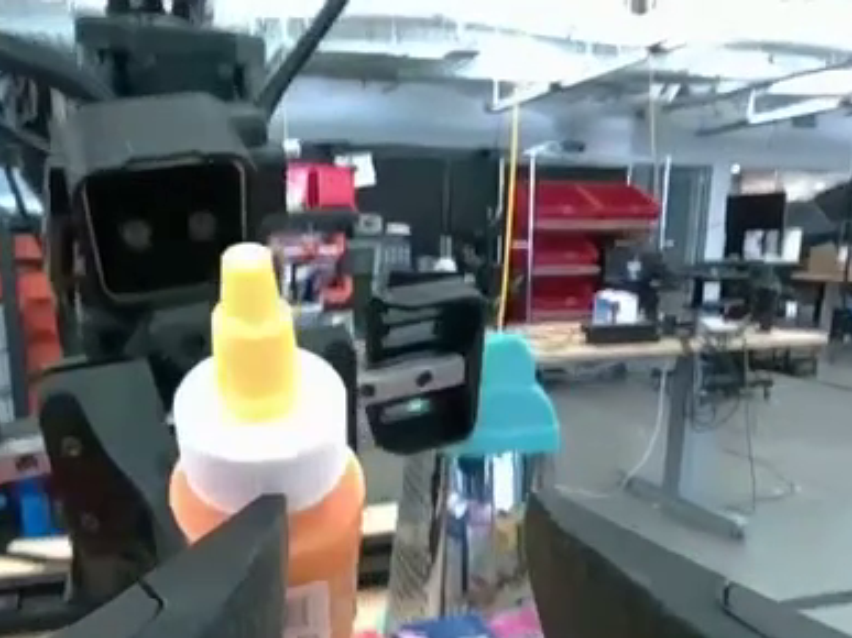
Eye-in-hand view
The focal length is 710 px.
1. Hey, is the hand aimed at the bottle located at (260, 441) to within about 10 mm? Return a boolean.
false
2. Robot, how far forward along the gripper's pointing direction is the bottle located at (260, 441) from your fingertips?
Counting only the direction the gripper points, the bottle located at (260, 441) is ahead of the jaw tips by 8 mm.
